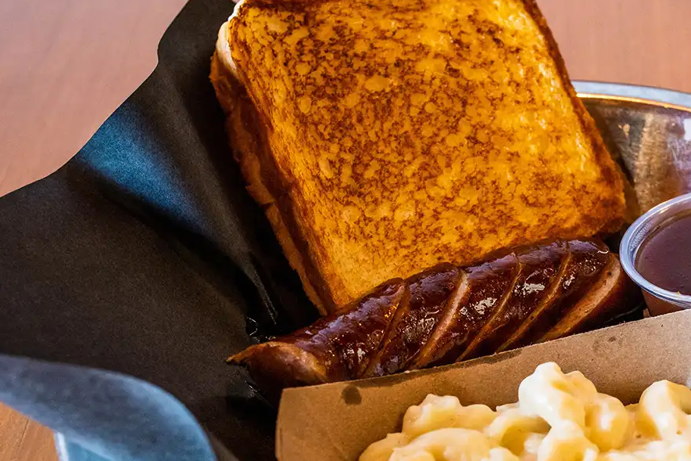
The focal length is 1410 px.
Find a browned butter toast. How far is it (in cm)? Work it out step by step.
Location: (408, 122)
Edges: (216, 89), (612, 161)
Size in the image = √((612 − 216)² + (161 − 89)²) = 402 px
Actual size ≈ 13.2 cm
Distance from the camera = focal length × actual size ÷ size in the image = 1410 × 13.2 ÷ 402 = 46.3 cm
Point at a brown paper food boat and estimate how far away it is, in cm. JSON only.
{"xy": [622, 365], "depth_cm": 40.1}
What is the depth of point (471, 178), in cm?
46.5
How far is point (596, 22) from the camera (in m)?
0.624
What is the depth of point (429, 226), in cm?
46.1
